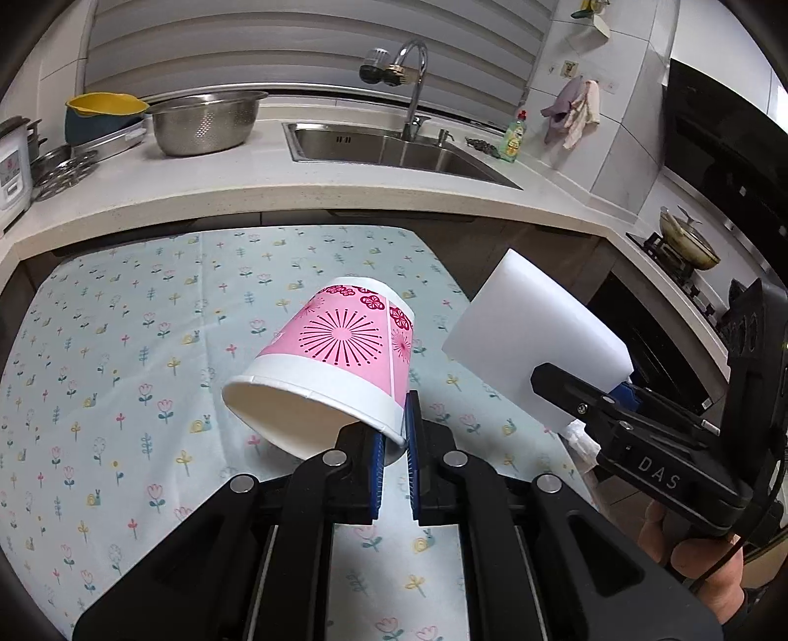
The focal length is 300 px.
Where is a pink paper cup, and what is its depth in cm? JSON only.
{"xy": [335, 368], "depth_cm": 10.3}
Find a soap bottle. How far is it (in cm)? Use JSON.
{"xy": [510, 145], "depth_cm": 94.0}
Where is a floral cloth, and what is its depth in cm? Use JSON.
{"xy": [209, 305], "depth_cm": 28.7}
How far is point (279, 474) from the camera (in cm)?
19.3
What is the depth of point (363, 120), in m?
0.828
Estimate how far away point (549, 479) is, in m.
0.062
